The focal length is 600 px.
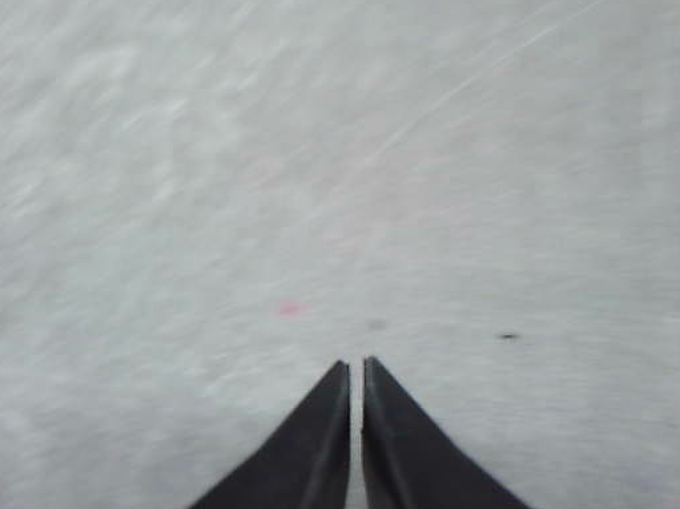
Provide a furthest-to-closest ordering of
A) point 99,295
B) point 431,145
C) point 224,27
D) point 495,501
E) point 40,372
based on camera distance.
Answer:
point 224,27 > point 431,145 > point 99,295 > point 40,372 > point 495,501

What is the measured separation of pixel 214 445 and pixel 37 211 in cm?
15.8

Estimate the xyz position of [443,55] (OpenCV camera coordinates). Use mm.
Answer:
(67, -129, 384)

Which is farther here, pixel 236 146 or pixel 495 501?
pixel 236 146

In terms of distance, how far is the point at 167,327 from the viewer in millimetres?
248

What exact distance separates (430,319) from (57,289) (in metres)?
0.159

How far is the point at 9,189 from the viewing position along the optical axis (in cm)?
30.8

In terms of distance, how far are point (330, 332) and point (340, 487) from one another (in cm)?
14.4

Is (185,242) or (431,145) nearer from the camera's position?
(185,242)

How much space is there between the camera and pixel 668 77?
358 mm

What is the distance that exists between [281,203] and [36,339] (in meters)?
0.120

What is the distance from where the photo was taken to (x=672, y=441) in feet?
0.681

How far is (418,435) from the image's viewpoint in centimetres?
9.2

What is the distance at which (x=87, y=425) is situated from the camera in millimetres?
220

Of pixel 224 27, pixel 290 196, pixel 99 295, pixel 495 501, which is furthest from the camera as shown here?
pixel 224 27

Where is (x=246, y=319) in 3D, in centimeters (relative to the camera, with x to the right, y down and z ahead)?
(-3.8, 2.7, 24.9)

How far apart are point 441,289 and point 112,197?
0.552ft

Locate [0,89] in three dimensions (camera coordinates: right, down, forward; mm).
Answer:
(-206, -100, 370)

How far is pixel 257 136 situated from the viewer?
332 mm

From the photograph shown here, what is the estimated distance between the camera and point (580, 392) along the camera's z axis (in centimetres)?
22.1

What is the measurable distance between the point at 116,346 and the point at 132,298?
0.024m

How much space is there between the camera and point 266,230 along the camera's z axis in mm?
283

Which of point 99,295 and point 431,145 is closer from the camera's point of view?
point 99,295
